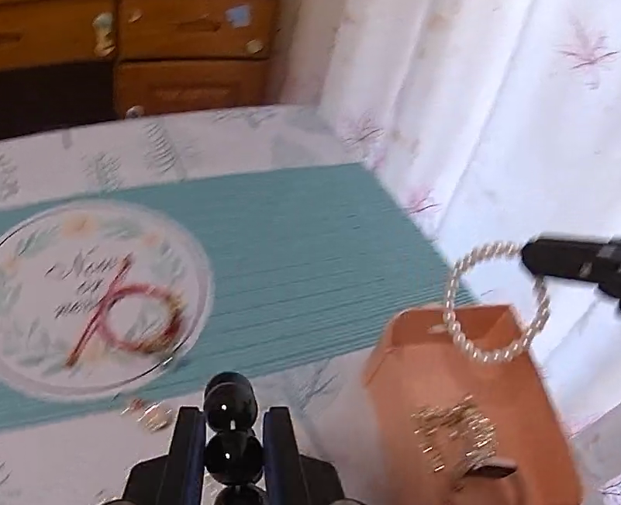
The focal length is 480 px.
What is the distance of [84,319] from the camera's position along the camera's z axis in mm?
330

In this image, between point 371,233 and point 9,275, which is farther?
point 371,233

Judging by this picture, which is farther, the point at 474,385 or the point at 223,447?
the point at 474,385

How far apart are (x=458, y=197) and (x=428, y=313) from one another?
0.831 feet

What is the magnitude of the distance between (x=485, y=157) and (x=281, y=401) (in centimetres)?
36.2

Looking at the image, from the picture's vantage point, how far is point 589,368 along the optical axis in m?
0.421

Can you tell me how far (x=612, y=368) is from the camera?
39.7 cm

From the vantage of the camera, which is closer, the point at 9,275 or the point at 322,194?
the point at 9,275

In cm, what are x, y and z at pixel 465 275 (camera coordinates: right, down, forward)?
(20.1, 2.7, 59.2)

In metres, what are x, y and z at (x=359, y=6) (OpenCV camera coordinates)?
(0.091, -0.398, 0.700)

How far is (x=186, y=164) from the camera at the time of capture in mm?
494

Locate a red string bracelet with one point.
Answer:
(132,319)

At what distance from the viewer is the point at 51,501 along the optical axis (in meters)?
0.230

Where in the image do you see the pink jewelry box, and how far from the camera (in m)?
(476, 424), 0.316 m

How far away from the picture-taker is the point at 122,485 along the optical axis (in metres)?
0.252

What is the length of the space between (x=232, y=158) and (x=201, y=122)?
8.5 centimetres

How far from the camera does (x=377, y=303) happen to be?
0.415 metres

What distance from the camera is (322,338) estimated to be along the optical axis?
0.373 m

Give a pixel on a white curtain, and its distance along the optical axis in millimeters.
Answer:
(520, 36), 429 millimeters

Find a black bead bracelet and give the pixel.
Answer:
(234, 458)

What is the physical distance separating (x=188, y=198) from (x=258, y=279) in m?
0.121

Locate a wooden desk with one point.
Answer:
[32, 57]
